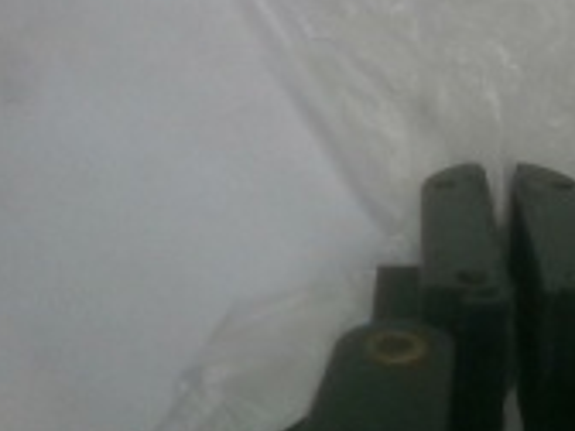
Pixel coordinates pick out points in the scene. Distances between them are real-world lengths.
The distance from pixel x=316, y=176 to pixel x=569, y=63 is 0.042 metres.
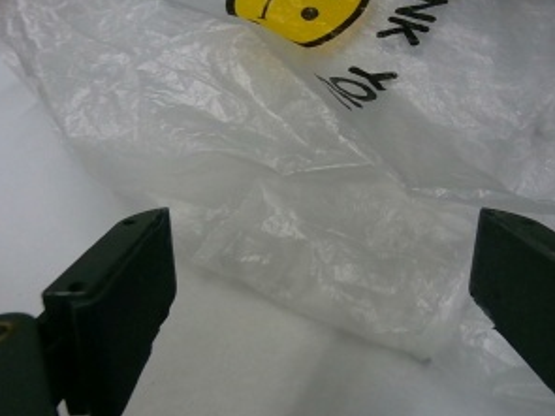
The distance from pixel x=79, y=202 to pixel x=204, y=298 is 0.103 metres.
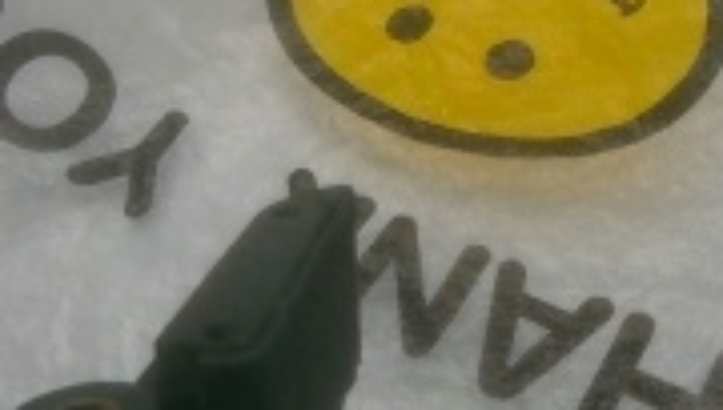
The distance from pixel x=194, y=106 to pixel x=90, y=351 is 0.065 metres.
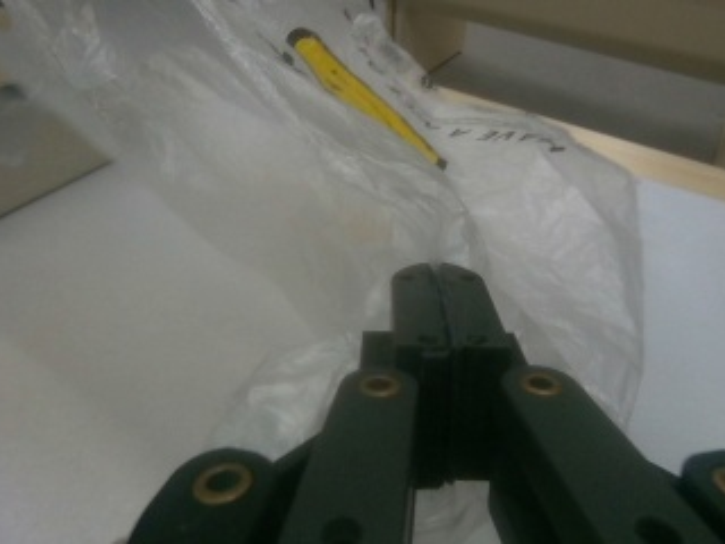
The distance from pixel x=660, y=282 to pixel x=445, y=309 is 0.306 metres.
